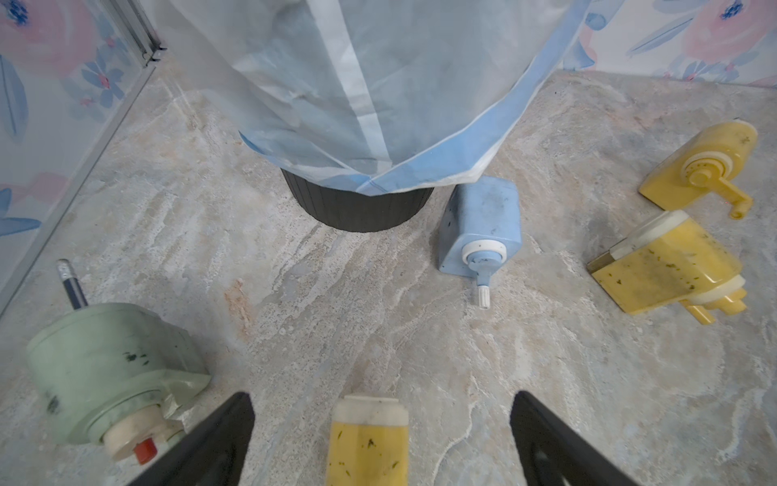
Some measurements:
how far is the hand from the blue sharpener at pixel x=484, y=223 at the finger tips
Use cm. 16.5 cm
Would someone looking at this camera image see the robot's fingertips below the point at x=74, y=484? no
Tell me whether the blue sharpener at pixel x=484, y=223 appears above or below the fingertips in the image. above
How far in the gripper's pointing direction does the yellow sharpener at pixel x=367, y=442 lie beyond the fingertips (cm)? 2.3 cm
